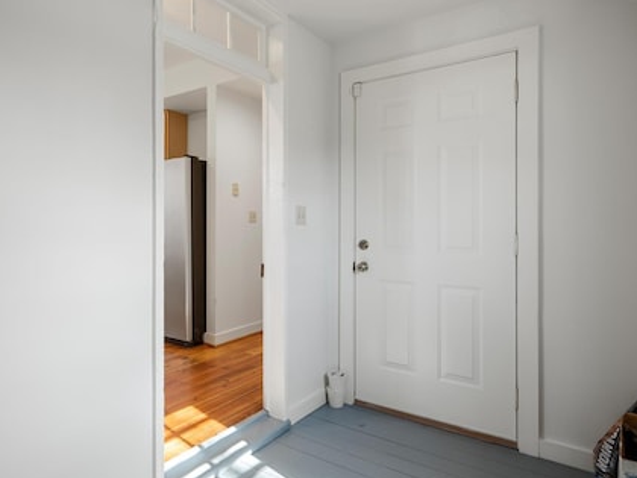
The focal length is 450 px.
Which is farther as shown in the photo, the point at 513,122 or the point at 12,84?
the point at 513,122

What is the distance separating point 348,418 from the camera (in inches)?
114

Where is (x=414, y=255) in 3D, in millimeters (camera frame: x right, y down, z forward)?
(570, 96, 2847)

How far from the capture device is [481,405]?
269cm

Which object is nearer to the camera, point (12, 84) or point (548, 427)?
point (12, 84)

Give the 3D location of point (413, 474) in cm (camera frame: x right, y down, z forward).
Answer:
(44, 113, 229)

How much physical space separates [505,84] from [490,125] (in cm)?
22

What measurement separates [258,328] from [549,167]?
3.31 meters

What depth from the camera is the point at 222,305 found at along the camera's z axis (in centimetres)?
434

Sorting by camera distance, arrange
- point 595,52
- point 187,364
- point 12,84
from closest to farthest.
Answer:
point 12,84 → point 595,52 → point 187,364

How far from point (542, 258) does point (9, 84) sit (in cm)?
250

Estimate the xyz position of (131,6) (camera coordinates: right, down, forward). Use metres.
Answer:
(-0.75, -0.92, 1.66)

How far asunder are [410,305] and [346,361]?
609 millimetres

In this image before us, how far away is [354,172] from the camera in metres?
3.02

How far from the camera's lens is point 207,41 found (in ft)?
6.94

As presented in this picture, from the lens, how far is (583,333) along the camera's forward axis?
2.42 meters

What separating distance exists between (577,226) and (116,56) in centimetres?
228

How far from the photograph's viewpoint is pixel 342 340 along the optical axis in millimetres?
3141

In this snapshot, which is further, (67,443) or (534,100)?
(534,100)

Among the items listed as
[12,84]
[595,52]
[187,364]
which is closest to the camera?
[12,84]

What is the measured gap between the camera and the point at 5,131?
4.22 feet

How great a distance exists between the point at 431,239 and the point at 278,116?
46.3 inches

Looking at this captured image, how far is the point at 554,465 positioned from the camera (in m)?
2.46
